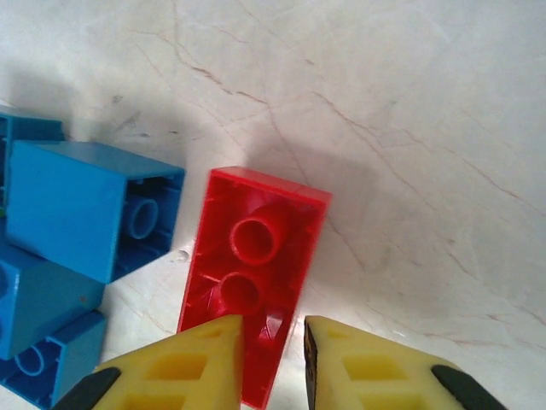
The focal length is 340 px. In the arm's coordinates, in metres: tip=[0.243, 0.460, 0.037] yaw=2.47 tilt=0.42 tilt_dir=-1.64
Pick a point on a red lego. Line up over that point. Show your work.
Red lego: pixel (257, 257)
Going straight down, the gripper lands at: (275, 329)
Offset right in the image: about -0.003 m
Offset up in the image: about 0.023 m
Image right, in the arm's axes = (cos(yaw), sin(yaw)) = (cos(2.47), sin(2.47)) = (-0.783, 0.622)
Image up, in the arm's axes = (-sin(yaw), cos(yaw)) = (-0.622, -0.783)
Move = offset right * image right + offset up * image up = -0.003 * (-0.783, 0.622) + 0.023 * (-0.622, -0.783) = (-0.012, -0.020) m
New position = tip + move = (0.243, 0.460) + (-0.012, -0.020) = (0.231, 0.440) m
Length of the move = sqrt((-0.012)^2 + (-0.020)^2) = 0.023 m
Lined up already (within 0.02 m)? 0.023 >= 0.02, so no
